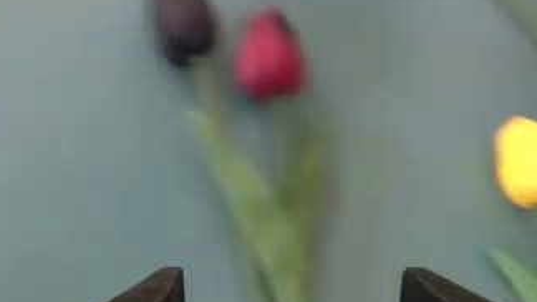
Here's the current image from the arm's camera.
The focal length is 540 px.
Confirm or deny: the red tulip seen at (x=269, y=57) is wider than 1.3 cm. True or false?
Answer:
true
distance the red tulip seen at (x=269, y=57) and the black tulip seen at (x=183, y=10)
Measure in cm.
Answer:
4.5 cm
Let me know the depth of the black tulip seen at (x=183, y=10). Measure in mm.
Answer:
245 mm
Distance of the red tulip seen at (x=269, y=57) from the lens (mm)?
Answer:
247 mm
